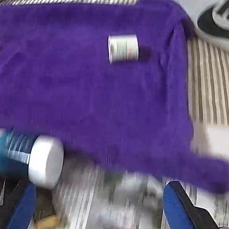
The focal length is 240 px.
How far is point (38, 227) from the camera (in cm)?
17.5
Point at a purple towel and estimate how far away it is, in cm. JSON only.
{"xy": [56, 84], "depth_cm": 26.3}
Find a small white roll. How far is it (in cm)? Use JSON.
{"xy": [123, 48], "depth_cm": 25.4}
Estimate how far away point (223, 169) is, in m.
0.17
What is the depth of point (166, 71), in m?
0.26
